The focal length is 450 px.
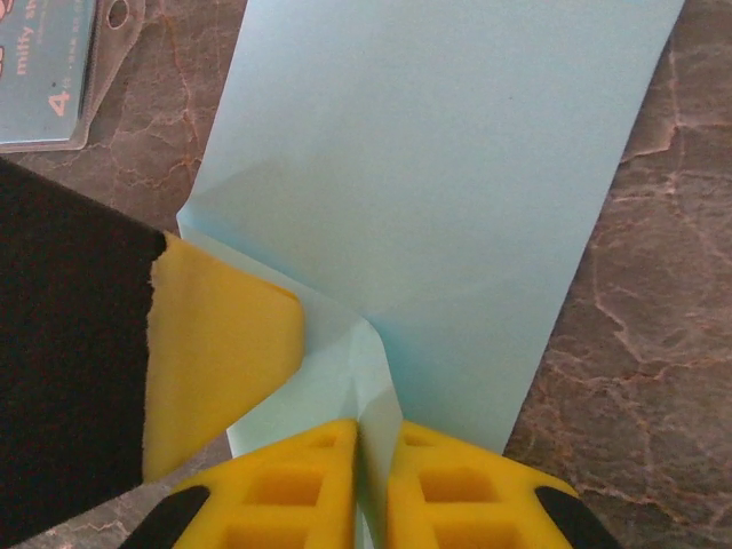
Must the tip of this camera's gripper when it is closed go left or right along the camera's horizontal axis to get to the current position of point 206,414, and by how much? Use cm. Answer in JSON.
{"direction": "left", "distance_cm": 2.6}

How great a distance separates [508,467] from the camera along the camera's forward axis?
2.73 inches

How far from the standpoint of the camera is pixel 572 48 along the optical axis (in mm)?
85

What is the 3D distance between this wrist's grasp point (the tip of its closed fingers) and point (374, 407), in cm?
0.8

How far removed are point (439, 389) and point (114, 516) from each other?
0.10 m

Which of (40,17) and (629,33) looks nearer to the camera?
(629,33)

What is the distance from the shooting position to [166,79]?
130 mm

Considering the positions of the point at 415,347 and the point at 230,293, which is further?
the point at 415,347

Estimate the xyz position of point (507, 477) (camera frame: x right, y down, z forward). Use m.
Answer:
(0.021, 0.031, 0.067)

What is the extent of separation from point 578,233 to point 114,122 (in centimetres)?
13.6

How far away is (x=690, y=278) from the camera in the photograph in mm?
75

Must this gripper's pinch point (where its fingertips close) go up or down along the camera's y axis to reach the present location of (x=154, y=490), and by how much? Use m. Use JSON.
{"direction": "down", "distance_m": 0.023}

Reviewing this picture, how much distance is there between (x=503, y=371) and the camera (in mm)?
86

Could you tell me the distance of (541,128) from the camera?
87mm

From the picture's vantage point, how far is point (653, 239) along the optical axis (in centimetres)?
7.7

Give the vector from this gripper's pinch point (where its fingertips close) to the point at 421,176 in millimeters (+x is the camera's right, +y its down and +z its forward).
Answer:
(10, -55, 2)

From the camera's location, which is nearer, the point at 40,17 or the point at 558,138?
the point at 558,138

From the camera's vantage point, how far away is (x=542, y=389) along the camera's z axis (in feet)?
0.27

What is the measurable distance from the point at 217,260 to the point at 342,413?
0.150ft

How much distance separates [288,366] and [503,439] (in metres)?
0.04

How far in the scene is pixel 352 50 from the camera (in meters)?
0.10

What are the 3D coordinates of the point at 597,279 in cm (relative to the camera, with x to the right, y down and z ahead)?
(4.1, 0.2, 8.0)

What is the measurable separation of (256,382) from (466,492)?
4.0 centimetres

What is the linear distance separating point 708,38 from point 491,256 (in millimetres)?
52

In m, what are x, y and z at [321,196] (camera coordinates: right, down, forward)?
(-0.011, -0.018, 0.105)

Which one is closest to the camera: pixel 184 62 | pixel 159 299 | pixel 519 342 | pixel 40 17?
pixel 159 299

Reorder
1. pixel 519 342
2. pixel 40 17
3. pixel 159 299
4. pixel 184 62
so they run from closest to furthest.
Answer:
pixel 159 299, pixel 519 342, pixel 184 62, pixel 40 17
